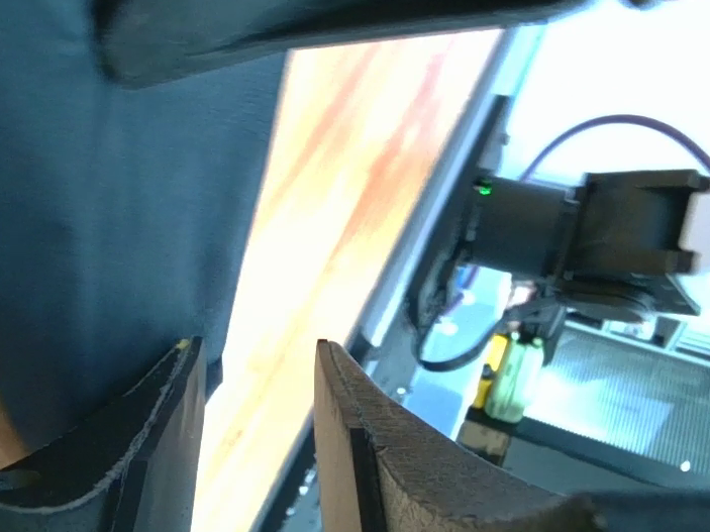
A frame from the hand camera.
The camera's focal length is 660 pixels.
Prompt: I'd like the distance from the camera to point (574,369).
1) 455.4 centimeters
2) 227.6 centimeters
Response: 1

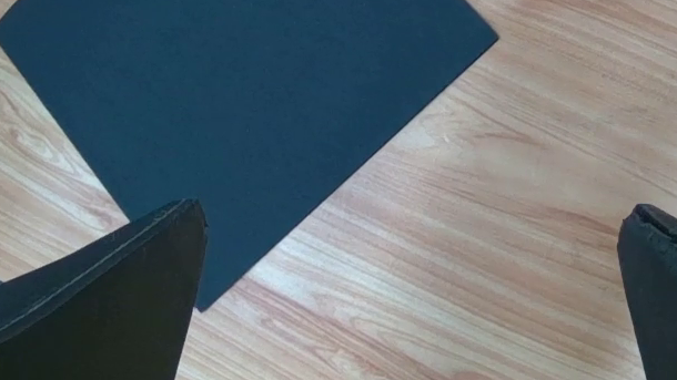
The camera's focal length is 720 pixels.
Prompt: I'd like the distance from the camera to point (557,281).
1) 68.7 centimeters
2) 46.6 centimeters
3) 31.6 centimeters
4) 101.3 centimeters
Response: 3

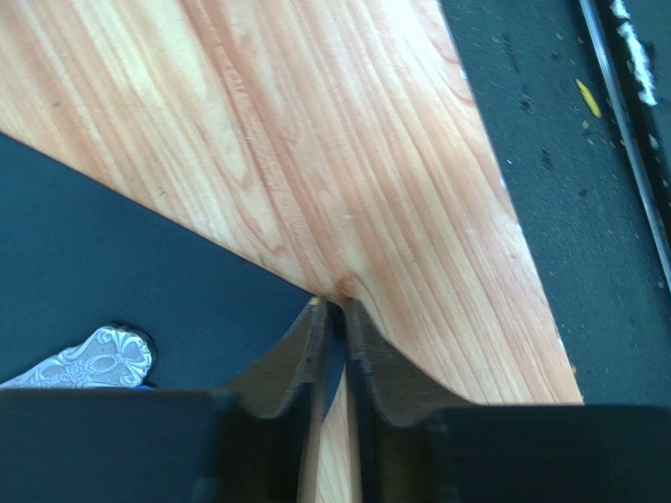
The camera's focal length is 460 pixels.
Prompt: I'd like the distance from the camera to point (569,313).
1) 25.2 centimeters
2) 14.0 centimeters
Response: 2

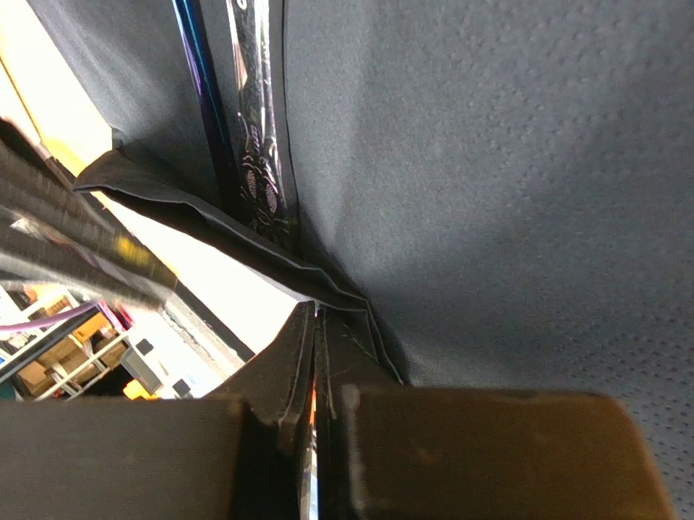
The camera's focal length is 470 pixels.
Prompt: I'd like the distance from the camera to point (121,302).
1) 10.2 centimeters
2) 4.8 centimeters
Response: 1

